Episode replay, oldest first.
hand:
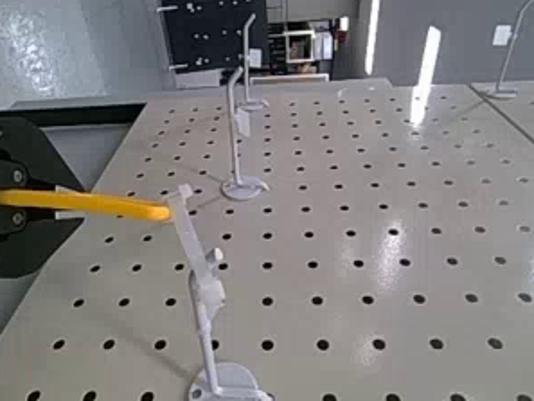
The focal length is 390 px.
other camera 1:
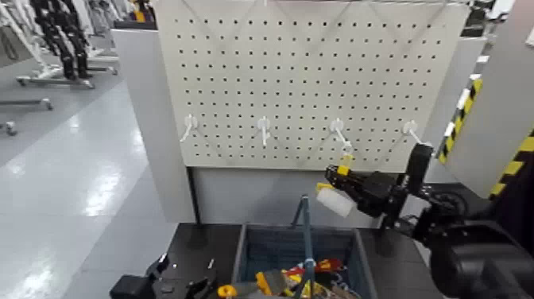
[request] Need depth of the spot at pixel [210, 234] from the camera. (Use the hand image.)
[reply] Looking through the camera, the spot at pixel [210, 234] is about 27.8 cm away.
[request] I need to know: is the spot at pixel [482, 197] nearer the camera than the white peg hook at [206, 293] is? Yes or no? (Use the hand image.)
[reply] No
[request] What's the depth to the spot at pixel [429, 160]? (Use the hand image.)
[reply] From where the picture was taken, the spot at pixel [429, 160] is about 34.4 cm away.
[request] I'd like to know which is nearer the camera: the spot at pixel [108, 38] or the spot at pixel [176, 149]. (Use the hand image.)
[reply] Looking at the spot at pixel [108, 38] and the spot at pixel [176, 149], what sits nearer the lens is the spot at pixel [176, 149].
